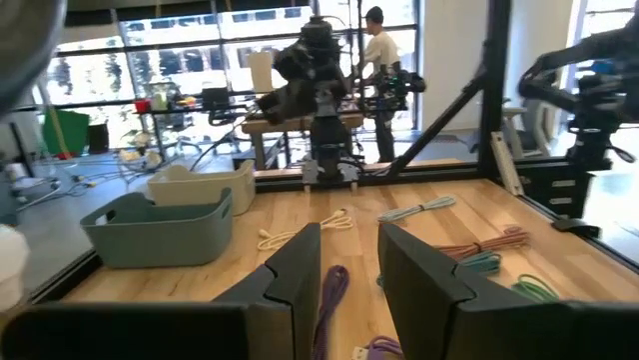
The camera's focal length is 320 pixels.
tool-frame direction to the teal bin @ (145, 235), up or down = down
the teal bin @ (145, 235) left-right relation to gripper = left
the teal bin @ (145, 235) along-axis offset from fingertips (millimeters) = 300
